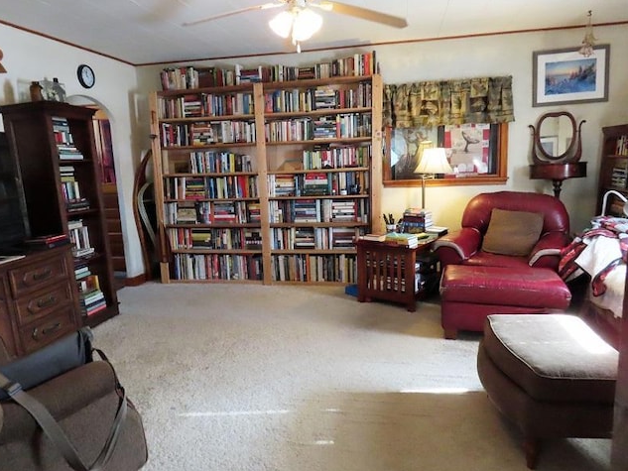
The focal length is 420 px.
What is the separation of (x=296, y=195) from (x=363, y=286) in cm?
122

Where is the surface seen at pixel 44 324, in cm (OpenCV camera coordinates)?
(-180, 59, 279)

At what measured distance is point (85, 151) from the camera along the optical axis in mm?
3461

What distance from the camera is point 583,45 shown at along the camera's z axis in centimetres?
352

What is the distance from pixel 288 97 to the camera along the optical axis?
4161mm

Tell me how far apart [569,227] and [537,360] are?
8.80ft

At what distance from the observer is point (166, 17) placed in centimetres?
315

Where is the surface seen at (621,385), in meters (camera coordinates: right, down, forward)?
(0.82, 0.40, 1.12)

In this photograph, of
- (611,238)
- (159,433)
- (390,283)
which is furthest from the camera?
(390,283)

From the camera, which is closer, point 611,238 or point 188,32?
point 611,238

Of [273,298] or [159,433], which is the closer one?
[159,433]

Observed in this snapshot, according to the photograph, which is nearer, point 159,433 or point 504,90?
point 159,433

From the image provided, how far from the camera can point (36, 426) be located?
45.6 inches

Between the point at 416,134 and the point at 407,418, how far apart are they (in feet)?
9.54

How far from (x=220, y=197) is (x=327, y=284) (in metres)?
1.43

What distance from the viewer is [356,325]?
3.15 metres

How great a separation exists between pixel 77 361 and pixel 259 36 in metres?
3.19

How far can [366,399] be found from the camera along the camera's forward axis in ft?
7.15

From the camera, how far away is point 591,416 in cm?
158

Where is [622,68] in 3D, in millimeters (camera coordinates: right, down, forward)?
(2737, -1479, 3744)

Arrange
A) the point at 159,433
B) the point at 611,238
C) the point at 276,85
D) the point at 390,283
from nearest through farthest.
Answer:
the point at 159,433
the point at 611,238
the point at 390,283
the point at 276,85

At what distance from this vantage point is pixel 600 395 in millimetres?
1561

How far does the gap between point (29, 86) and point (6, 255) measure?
1471 millimetres
